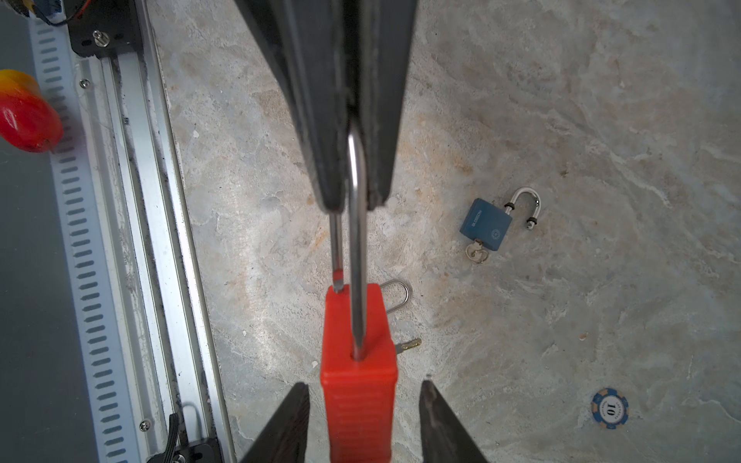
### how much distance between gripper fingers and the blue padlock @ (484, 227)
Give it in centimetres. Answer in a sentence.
The blue padlock @ (484, 227) lies roughly 24.6 centimetres from the fingertips.

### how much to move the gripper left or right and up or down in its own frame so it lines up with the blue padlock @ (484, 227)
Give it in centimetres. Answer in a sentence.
To line the gripper up with the blue padlock @ (484, 227) in its own frame, it should move 14.2 centimetres right and 2.0 centimetres down.

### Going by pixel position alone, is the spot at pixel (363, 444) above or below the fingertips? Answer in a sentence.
The spot at pixel (363, 444) appears below the fingertips in the image.

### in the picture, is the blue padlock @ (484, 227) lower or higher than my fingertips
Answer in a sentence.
The blue padlock @ (484, 227) is higher in the picture.

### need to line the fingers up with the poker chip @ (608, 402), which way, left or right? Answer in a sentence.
In this image, the poker chip @ (608, 402) sits on the gripper's right.

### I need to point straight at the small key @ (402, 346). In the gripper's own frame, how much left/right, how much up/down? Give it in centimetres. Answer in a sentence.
The alignment correction needed for the small key @ (402, 346) in the gripper's own frame is 5.3 centimetres right and 13.2 centimetres down.

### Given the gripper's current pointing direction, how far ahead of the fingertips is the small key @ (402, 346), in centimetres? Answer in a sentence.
The along-axis distance from the fingertips to the small key @ (402, 346) works out to 15.1 centimetres.

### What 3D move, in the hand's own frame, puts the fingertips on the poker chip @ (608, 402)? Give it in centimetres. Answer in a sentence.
Measured from the fingertips in gripper coordinates, the poker chip @ (608, 402) lies 28.4 centimetres right, 18.5 centimetres down and 12.3 centimetres forward.

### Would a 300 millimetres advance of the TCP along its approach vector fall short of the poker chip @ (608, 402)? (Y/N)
N

